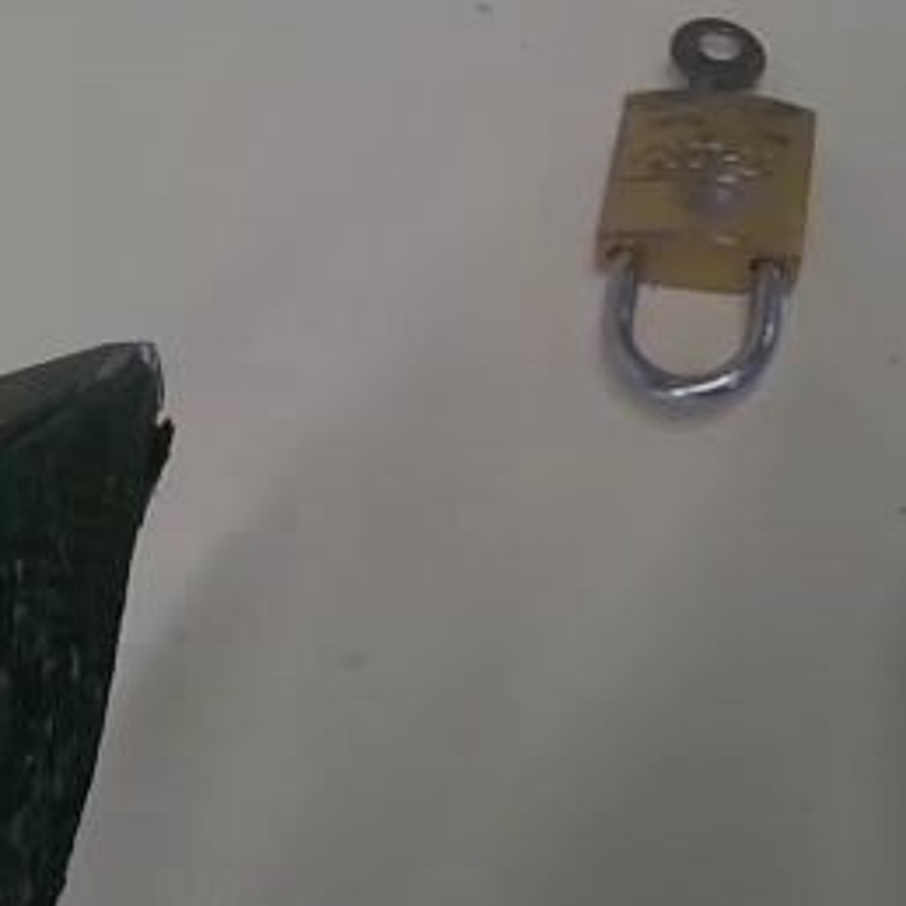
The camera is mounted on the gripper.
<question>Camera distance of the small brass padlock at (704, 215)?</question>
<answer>The estimated depth of the small brass padlock at (704, 215) from the camera is 15.4 centimetres.</answer>
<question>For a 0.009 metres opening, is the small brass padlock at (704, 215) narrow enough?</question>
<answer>No</answer>
